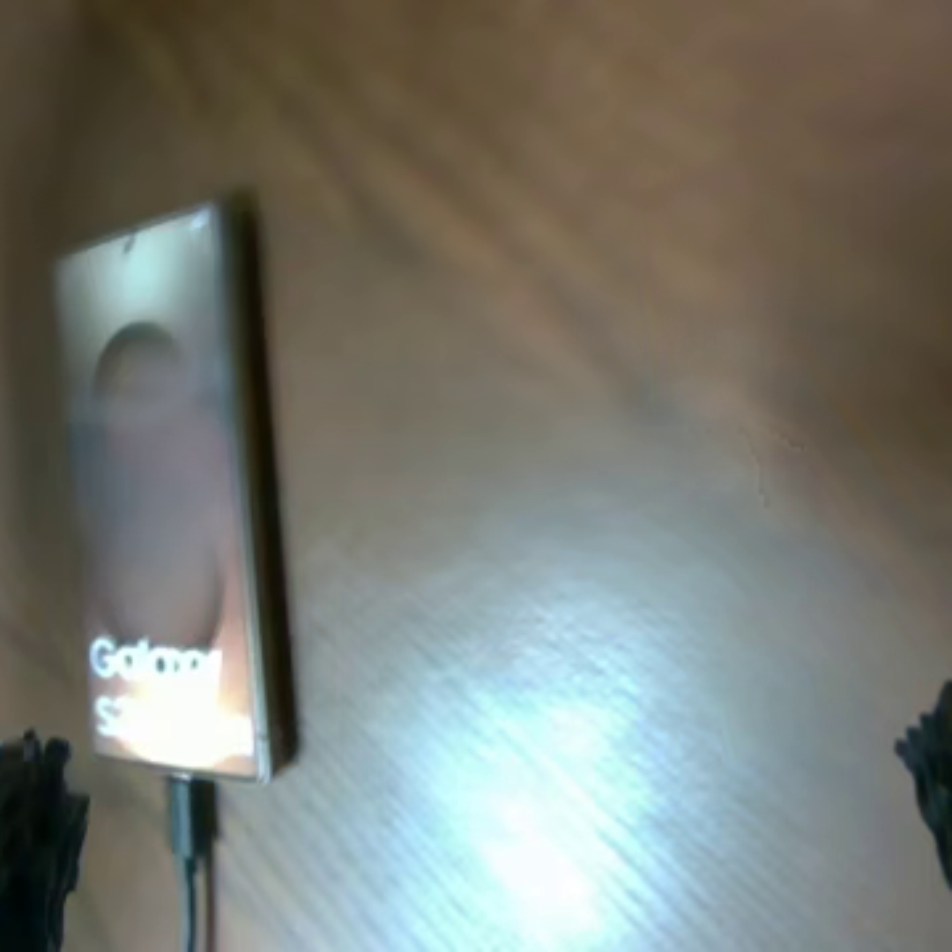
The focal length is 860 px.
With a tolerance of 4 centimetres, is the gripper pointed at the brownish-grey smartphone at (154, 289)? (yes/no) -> no
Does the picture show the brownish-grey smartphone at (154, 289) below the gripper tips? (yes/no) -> no
